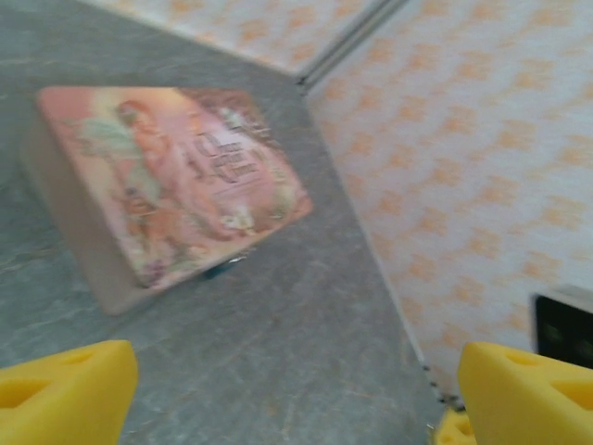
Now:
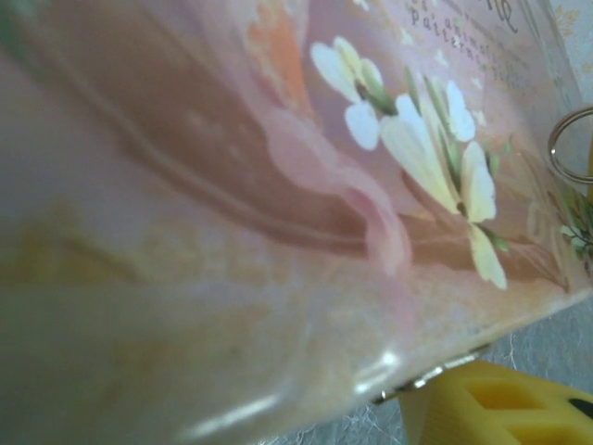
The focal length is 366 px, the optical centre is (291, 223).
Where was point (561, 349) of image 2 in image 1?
[345, 432]
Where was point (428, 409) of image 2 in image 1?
on the gripper
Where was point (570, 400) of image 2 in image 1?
on the gripper
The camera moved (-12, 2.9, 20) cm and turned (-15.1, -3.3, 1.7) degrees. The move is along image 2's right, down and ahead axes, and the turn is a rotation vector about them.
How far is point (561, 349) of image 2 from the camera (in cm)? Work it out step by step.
Same point in image 1: (345, 432)
Lens distortion: small
Without the rotation = (345, 432) rotated by (15.1, 3.3, -1.7) degrees = (364, 318)
Shift in x = 364 - 561 = -197 px
Pixels from centre = 364 - 291 = 73 px
Depth = (focal length · move right - pixels from centre · move ahead) / shift = (366 · (-12) - 73 · 20) / (-197) = (-4392 - 1460) / (-197) = -5852 / (-197) = 29.7 cm
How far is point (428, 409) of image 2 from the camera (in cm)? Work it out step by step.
Same point in image 1: it moves with the camera, so can't triangulate
Depth ≈ 6.9 cm
